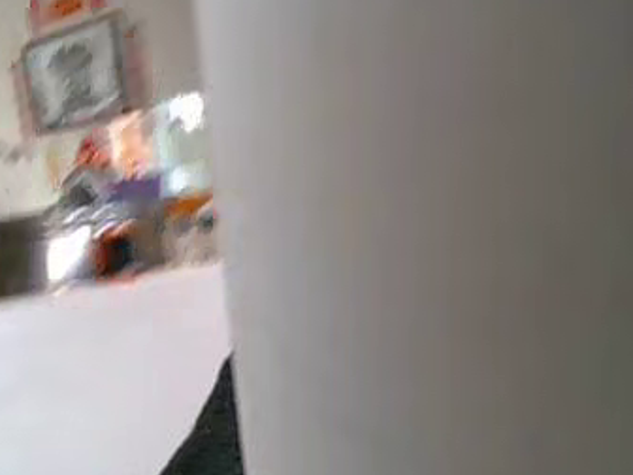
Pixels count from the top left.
1. the depth at the point at (528, 176)?
About 50 millimetres.
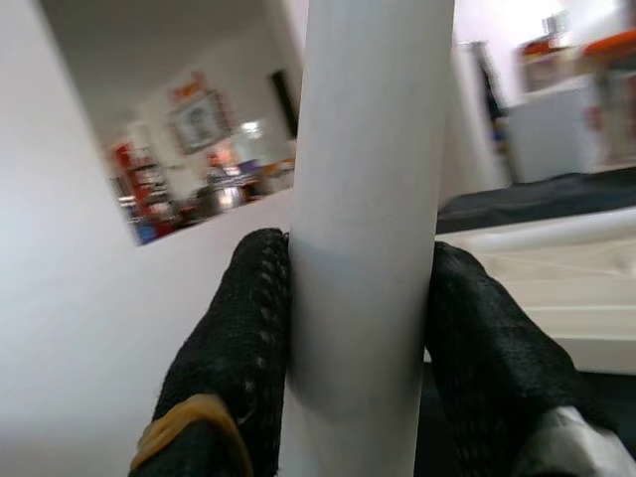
2. the depth at the point at (344, 61)?
About 70 millimetres.
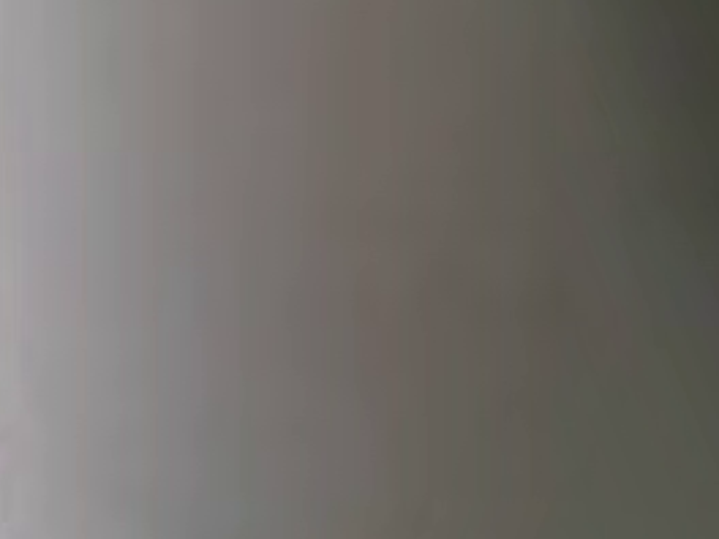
3. the depth at the point at (34, 284)?
About 56 millimetres.
